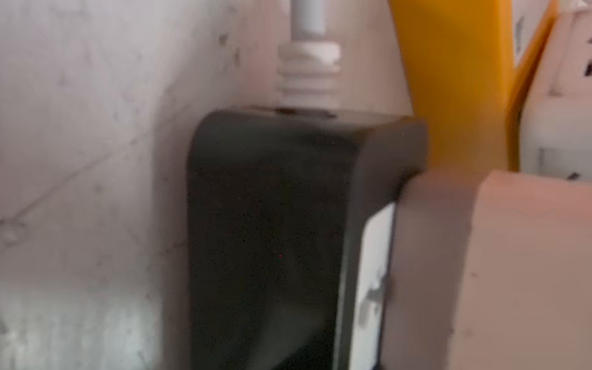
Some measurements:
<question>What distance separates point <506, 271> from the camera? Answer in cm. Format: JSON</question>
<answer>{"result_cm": 7.9}</answer>
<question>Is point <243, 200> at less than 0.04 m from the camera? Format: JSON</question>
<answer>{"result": false}</answer>
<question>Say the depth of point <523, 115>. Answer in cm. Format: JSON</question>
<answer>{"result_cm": 14.0}</answer>
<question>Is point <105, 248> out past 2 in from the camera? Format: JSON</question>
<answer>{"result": true}</answer>
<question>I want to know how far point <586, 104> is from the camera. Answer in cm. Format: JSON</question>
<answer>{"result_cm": 13.1}</answer>
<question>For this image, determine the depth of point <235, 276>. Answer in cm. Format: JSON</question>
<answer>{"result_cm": 7.9}</answer>
